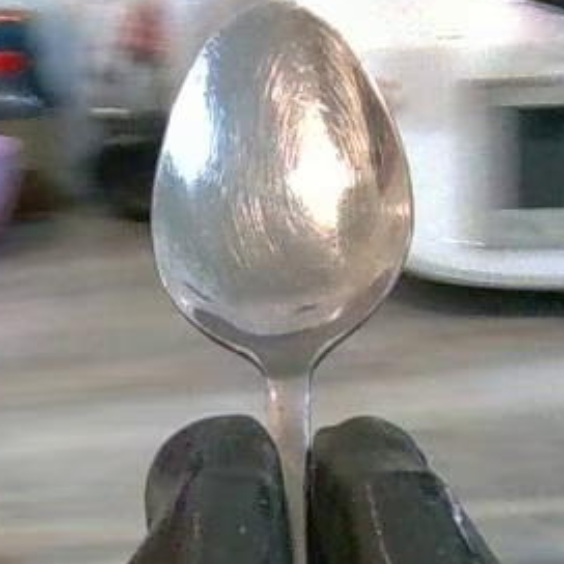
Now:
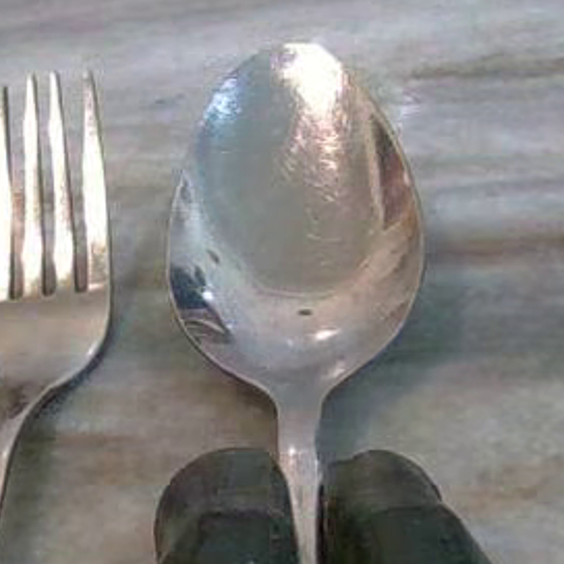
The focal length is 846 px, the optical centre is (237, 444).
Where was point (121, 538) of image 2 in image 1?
out of view
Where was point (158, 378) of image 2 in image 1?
out of view
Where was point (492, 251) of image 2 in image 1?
out of view
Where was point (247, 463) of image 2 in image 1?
on the gripper
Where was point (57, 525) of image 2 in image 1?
out of view
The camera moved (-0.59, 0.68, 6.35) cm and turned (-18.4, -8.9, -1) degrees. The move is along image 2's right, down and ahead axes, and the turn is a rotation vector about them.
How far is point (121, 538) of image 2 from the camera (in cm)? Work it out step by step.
In image 1: out of view, so can't triangulate
Depth ≈ 11.4 cm
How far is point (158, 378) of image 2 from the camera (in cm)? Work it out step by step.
In image 1: out of view, so can't triangulate
Depth ≈ 13.5 cm
